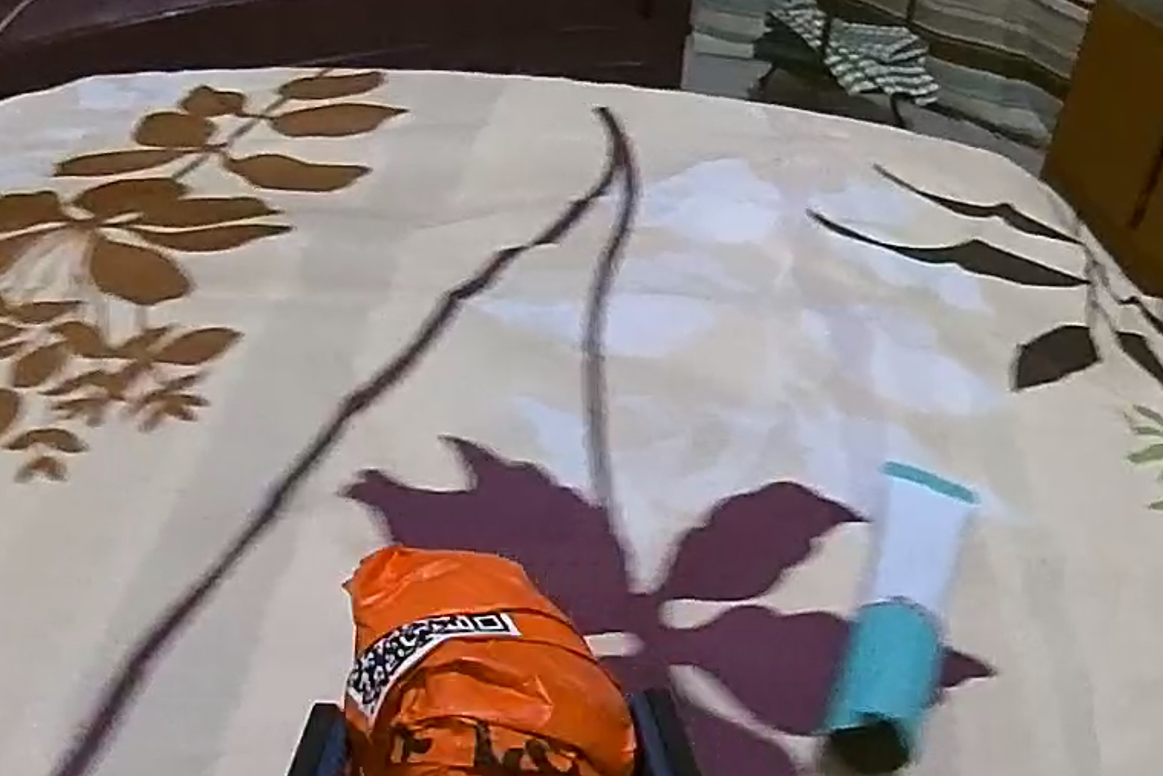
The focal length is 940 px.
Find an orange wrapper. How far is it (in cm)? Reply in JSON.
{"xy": [487, 715], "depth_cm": 10.0}
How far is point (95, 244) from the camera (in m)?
0.264
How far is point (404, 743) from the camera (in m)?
0.100
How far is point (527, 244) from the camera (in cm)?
28.1
